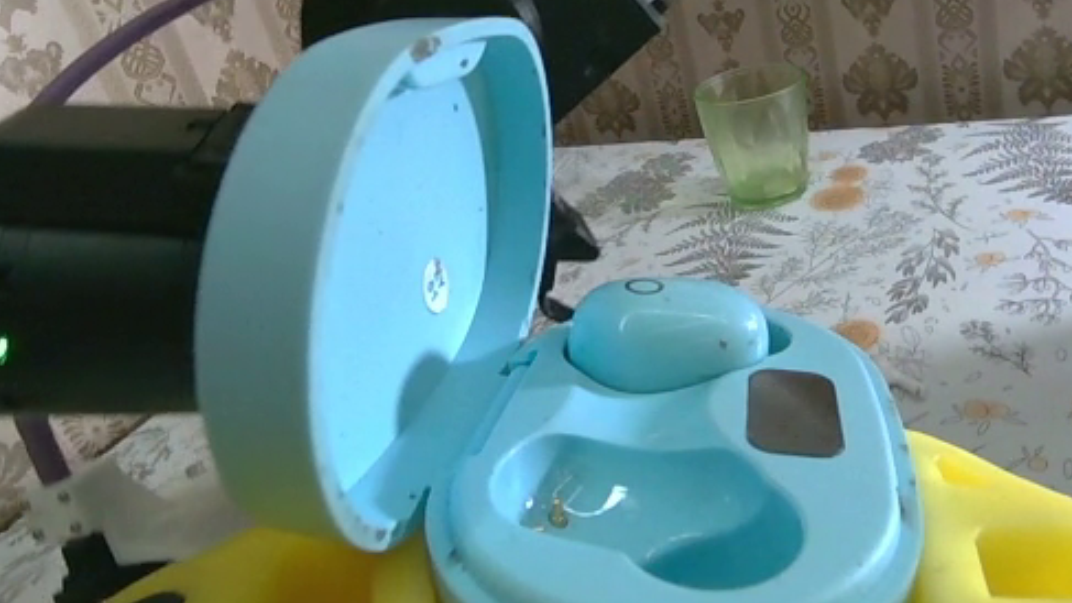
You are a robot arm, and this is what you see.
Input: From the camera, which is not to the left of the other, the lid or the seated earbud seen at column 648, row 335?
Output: the seated earbud
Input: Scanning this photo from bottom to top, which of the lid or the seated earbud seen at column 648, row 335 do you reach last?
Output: the lid
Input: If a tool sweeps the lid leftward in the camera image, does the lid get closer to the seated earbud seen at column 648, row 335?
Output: no
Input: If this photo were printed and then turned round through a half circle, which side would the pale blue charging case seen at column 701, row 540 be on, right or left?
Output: left
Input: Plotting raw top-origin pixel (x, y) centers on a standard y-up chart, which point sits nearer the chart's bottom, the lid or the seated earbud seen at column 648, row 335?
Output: the lid
